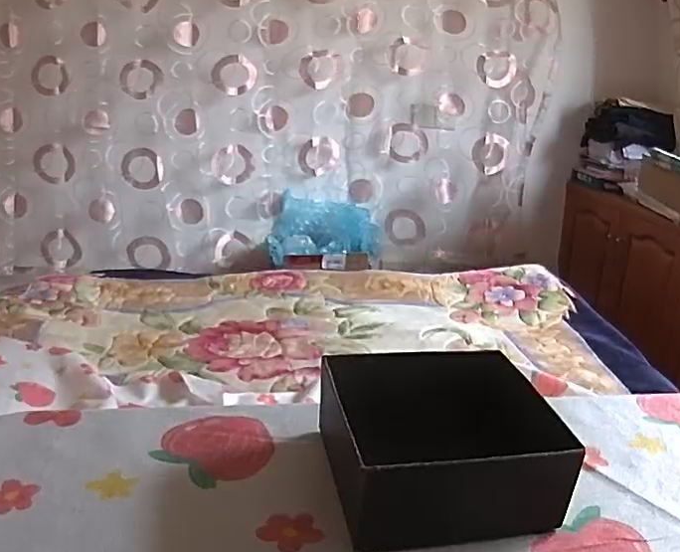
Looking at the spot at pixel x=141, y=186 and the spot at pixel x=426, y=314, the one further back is the spot at pixel x=141, y=186.
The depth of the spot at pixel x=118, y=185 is 2.05m.
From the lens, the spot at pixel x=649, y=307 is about 1.82m away.
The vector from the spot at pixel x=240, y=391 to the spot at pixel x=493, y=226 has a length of 1.51m.
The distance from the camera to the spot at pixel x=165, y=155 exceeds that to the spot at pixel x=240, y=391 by 1.05m.
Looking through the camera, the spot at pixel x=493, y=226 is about 2.26m away.
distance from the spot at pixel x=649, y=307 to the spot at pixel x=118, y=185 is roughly 1.83m
